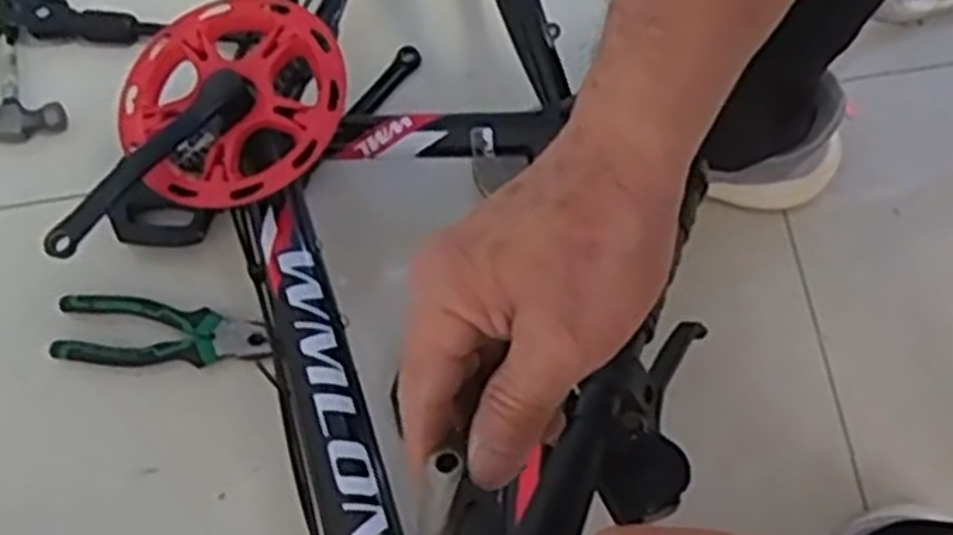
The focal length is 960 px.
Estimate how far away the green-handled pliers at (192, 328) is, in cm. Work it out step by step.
Opposite edges: (50, 344), (271, 353)
True span across the line of sight ≈ 17.3 cm
Span in pixels = √((271 - 50)² + (353 - 344)²) = 221 px
Depth = focal length · true span / span in pixels = 960 · 17.3 / 221 = 75.1 cm
